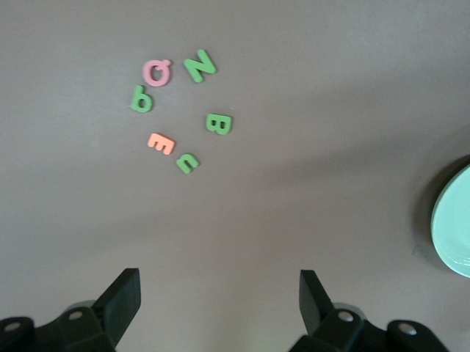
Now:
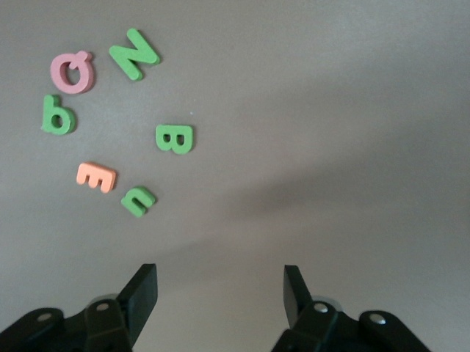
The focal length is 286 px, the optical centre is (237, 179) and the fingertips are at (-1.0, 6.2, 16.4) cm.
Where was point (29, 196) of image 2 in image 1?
[112, 152]
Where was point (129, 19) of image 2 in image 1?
[199, 43]
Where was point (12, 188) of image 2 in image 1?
[101, 145]
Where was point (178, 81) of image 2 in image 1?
[225, 86]
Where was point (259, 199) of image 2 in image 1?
[272, 172]
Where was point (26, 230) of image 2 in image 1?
[105, 175]
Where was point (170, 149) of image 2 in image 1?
[215, 131]
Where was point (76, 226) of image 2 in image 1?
[141, 176]
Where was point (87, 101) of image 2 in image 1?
[163, 92]
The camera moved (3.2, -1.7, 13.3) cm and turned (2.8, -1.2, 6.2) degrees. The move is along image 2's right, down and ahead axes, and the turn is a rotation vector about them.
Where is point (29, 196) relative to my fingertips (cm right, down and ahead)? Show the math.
In image 1: (112, 152)
Lens distortion: small
Without the rotation = (112, 152) rotated by (-2.8, 1.2, -6.2) degrees = (118, 179)
Shift in x = 118 - 29 = 89 px
Pixels from centre = 118 - 237 = -119 px
Depth = (focal length · move right - pixels from centre · move ahead) / shift = (286 · 3.2 - (-119) · 13.3) / 89 = (915.2 - (-1582.7)) / 89 = 2497.9 / 89 = 28.1 cm
Right of the camera ≈ -20.7 cm
Down from the camera ≈ 1.8 cm
From the fingertips = (right, down, depth) - fingertips = (-20.7, 1.8, 28.1) - (-1.0, 6.2, 16.4) = (-19.7, -4.4, 11.7) cm
Between the fingers? no
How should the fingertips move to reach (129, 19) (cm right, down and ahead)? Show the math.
In image 1: (199, 43)
Lens distortion: small
Without the rotation = (199, 43) rotated by (-2.8, 1.2, -6.2) degrees = (192, 65)
Shift in x = 192 - 129 = 63 px
Pixels from centre = 192 - 237 = -45 px
Depth = (focal length · move right - pixels from centre · move ahead) / shift = (286 · 3.2 - (-45) · 13.3) / 63 = (915.2 - (-598.5)) / 63 = 1513.7 / 63 = 24.0 cm
Right of the camera ≈ -9.2 cm
Down from the camera ≈ -13.6 cm
From the fingertips = (right, down, depth) - fingertips = (-9.2, -13.6, 24.0) - (-1.0, 6.2, 16.4) = (-8.2, -19.8, 7.6) cm
Between the fingers? no
